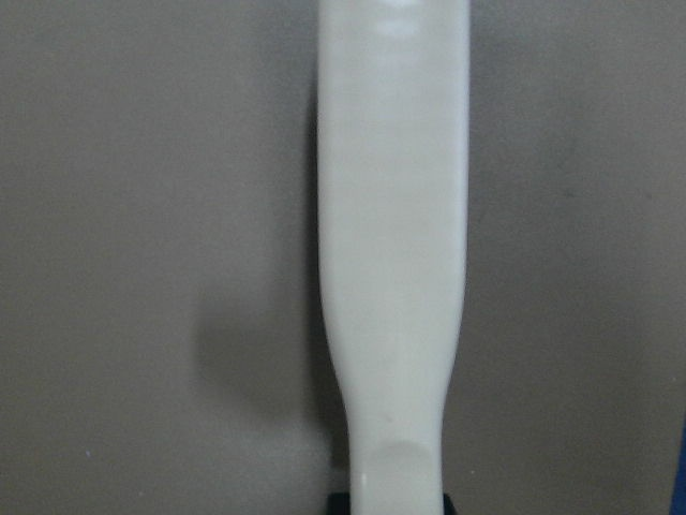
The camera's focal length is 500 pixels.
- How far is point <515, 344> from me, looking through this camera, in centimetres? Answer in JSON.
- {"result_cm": 19}
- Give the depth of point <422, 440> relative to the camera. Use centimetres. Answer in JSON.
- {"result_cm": 13}
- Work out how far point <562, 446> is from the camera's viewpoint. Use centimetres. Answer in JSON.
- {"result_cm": 19}
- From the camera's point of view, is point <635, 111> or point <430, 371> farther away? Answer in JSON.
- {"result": "point <635, 111>"}
